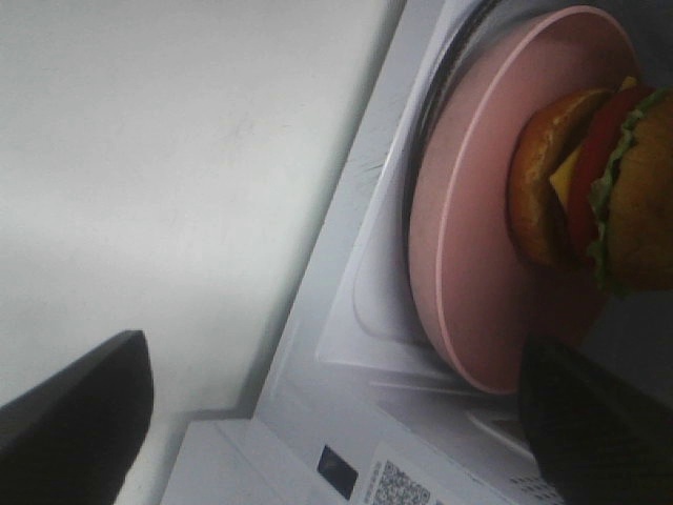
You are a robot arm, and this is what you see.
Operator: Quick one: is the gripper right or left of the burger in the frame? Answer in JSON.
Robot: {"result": "left"}
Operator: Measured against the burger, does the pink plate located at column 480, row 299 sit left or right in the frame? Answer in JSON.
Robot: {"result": "left"}
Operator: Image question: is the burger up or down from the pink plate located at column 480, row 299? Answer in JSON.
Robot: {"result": "up"}
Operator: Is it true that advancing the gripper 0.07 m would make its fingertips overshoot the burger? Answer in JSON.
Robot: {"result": false}
